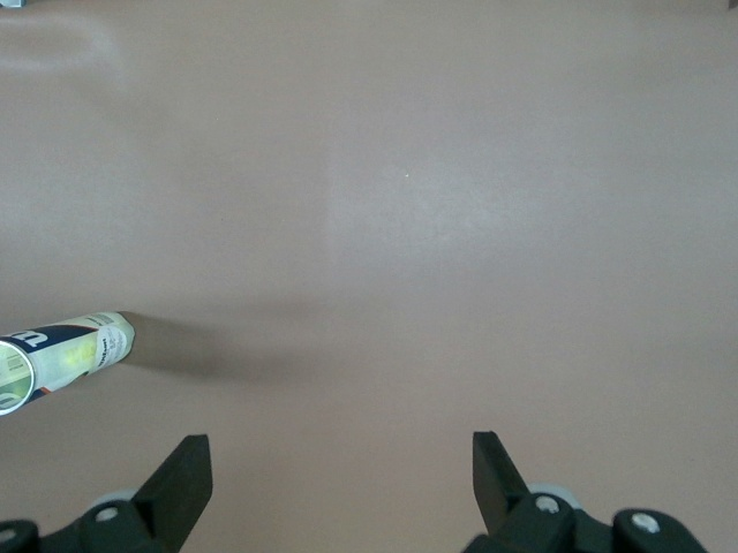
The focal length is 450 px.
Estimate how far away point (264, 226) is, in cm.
62.4
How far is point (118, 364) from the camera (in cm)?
63.3
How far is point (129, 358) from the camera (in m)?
0.63
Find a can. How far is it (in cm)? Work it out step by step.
Pixel: (62, 358)
Endpoints: (46, 326), (72, 382)
Span in the image = √((72 - 46)² + (382 - 326)²) = 62 px
Actual span ≈ 6.8 cm
Depth = focal length × actual span / span in the image = 450 × 6.8 / 62 = 49.4 cm
